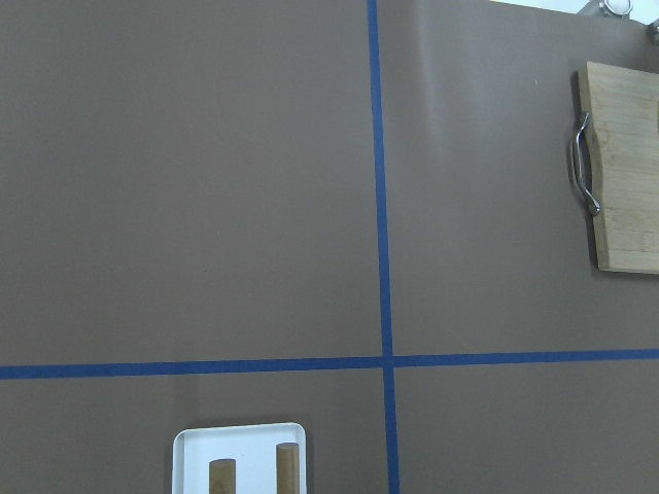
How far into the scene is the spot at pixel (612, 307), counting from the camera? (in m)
0.502 m
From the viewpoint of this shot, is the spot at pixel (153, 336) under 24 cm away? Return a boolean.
false
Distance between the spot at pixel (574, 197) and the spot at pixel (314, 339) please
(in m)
0.324 m
